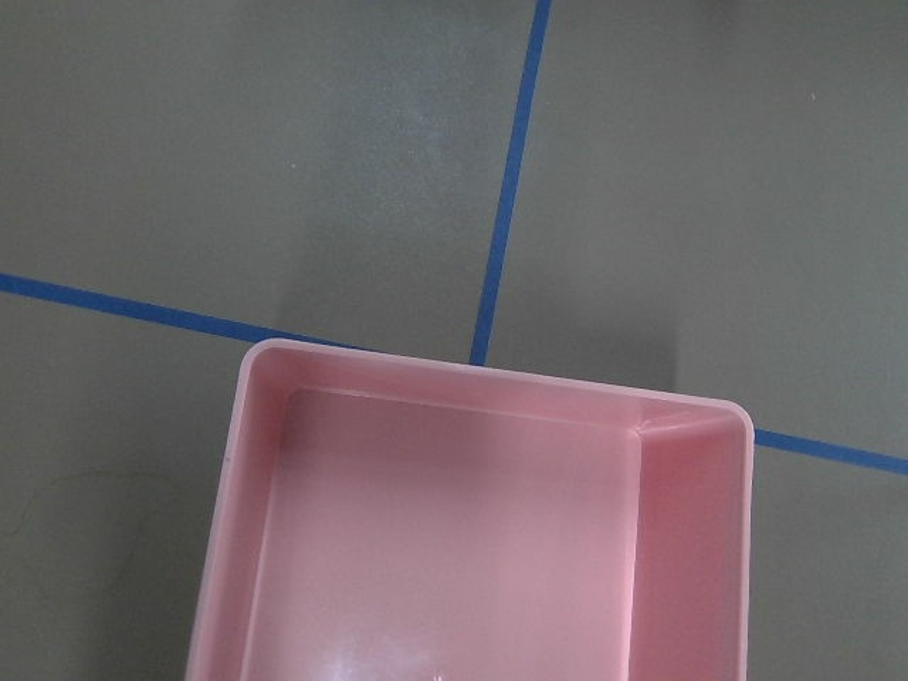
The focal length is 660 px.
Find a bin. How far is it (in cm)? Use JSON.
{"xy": [695, 541], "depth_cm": 34.9}
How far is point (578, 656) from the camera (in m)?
0.387
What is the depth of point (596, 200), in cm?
44.1
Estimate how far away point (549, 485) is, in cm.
40.2
